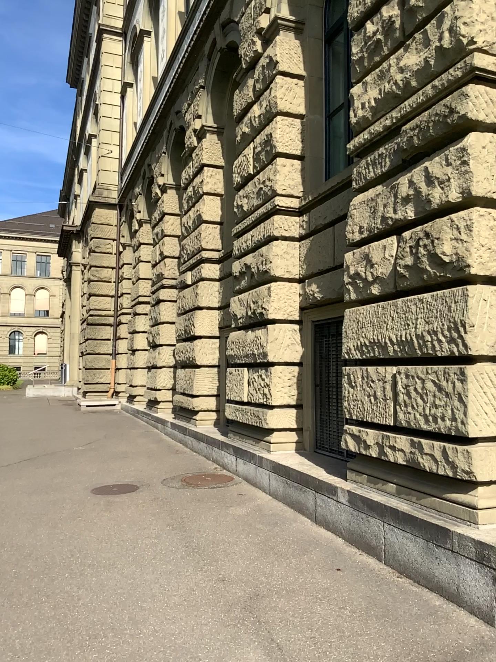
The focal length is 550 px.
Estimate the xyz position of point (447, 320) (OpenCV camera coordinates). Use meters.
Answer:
(1.31, -0.02, 3.60)

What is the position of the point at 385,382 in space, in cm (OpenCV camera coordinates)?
(105, 45, 421)

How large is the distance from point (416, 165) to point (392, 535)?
105 inches

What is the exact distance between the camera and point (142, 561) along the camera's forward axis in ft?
12.8

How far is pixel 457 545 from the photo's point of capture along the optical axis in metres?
3.32

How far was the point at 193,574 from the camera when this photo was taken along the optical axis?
12.2 ft

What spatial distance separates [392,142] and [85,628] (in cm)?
399

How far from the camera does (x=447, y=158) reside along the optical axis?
377 cm

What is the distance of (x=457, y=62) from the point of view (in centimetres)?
377

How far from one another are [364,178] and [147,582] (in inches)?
141

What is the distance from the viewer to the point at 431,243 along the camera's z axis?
3787mm

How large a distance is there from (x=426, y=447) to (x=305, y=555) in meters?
1.18

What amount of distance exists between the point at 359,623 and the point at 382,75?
412 cm

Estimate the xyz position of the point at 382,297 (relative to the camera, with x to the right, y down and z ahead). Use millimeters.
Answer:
(1063, -207, 4320)

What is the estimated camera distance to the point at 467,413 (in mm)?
3385

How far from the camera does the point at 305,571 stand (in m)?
3.75

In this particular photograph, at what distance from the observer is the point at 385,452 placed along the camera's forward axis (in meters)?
4.23

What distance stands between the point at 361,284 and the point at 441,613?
2.46 metres
